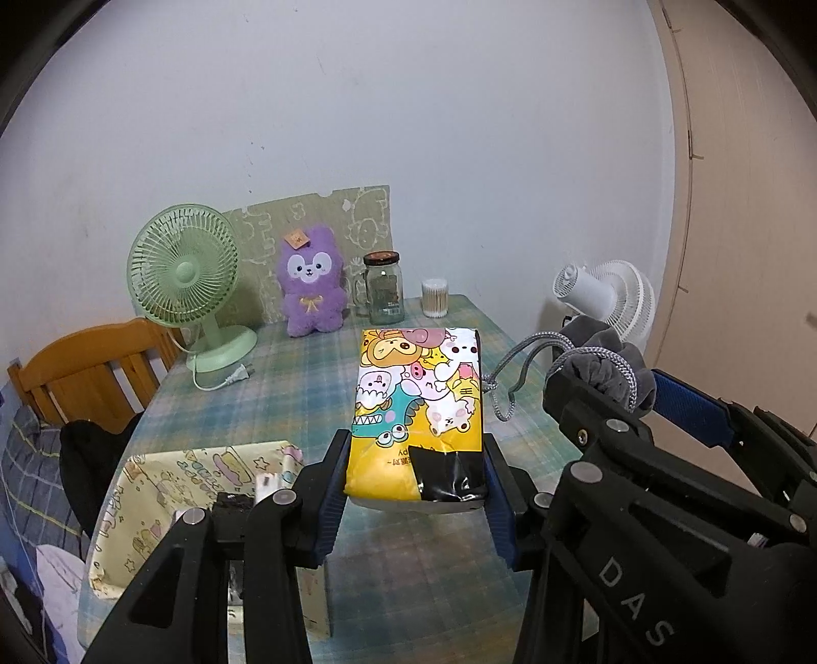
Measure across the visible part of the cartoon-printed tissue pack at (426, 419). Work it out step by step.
True size ~ 4.6 cm
Opposite edges: (353, 421), (481, 419)
Apparent size = sqrt((481 - 353)**2 + (421 - 419)**2) = 128 px
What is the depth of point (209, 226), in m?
0.406
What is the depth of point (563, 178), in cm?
68.8
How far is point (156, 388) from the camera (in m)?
0.652
